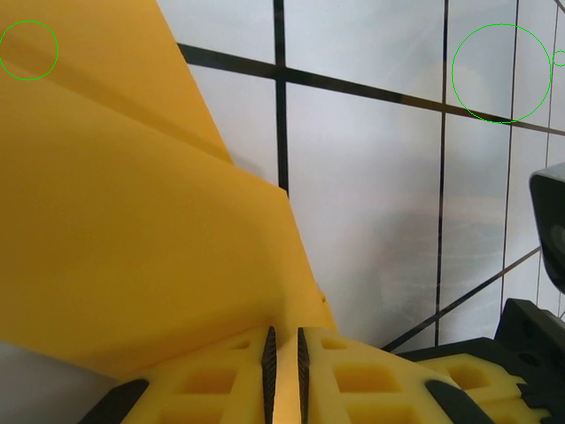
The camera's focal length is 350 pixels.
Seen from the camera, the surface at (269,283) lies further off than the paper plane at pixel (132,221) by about 25 mm.
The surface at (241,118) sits 87 mm from the camera.
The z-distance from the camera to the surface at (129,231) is 70 mm.
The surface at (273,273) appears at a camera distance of 95 mm.
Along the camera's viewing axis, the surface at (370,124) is 123 mm out.
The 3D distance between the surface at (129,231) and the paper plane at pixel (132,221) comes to 2 mm.
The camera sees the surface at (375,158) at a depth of 127 mm.
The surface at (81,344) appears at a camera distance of 66 mm.
